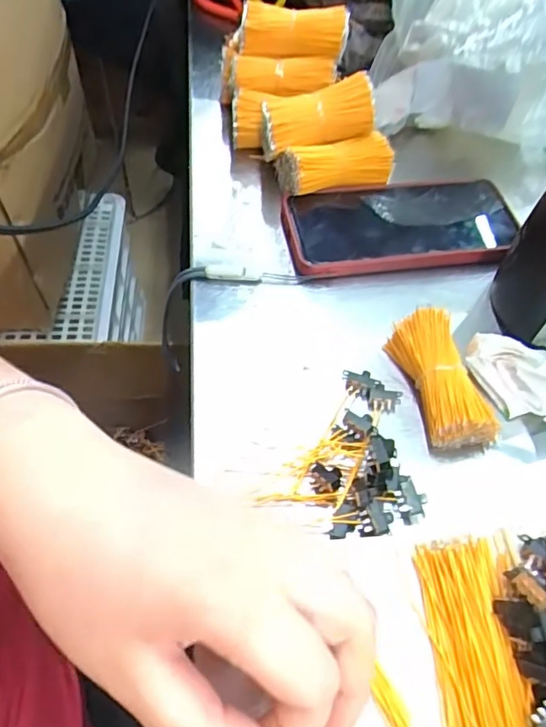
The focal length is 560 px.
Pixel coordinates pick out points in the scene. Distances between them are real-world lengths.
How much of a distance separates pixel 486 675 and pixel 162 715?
0.435 feet

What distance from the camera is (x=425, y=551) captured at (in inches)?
10.20

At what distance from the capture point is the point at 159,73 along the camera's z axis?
910 mm

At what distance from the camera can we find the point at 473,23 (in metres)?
0.416

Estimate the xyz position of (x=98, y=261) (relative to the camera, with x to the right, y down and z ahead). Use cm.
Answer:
(-30.9, -18.1, 99.1)

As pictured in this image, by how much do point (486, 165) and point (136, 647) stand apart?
0.484 metres

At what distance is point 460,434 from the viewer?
11.84 inches

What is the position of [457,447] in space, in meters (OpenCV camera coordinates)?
(0.103, 0.047, 0.312)

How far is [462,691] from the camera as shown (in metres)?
0.227

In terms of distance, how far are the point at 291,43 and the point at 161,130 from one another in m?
1.084

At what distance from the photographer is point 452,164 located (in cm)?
50.7

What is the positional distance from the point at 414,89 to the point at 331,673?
1.395ft

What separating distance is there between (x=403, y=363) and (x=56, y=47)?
25.98 inches

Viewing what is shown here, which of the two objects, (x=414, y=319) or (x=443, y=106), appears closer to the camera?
(x=414, y=319)

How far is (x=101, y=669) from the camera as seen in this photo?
0.176 m

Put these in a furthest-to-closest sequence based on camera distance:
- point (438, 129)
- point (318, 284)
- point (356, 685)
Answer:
point (438, 129) → point (318, 284) → point (356, 685)

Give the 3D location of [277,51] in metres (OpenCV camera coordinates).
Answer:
(0.004, -0.247, 0.444)

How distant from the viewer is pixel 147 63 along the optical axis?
897mm

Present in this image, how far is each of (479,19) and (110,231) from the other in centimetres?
75.3

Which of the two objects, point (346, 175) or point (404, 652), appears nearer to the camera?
point (404, 652)

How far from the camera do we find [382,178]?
1.390 ft

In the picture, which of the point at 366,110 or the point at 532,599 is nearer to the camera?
the point at 532,599

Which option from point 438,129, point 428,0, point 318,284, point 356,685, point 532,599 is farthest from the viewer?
point 438,129
